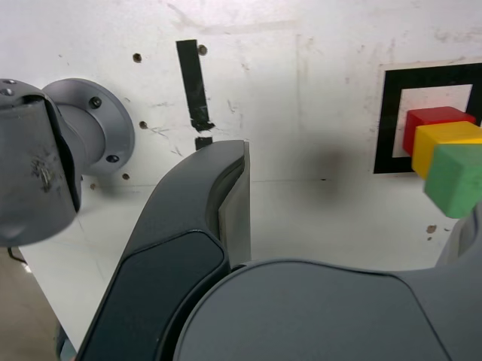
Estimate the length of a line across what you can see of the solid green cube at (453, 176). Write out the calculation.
Real span: about 5.6 cm
Endpoints: (453, 144), (453, 217)
Apparent span = 217 - 144 = 73 px
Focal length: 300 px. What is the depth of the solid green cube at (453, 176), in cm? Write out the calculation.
Depth = focal length * real span / apparent span = 300 * 5.6 / 73 = 23.0 cm
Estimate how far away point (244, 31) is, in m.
0.262
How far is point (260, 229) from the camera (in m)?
0.361
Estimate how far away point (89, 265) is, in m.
0.426
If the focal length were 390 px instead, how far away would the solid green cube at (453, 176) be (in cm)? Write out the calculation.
Depth = focal length * real span / apparent span = 390 * 5.6 / 73 = 29.9 cm
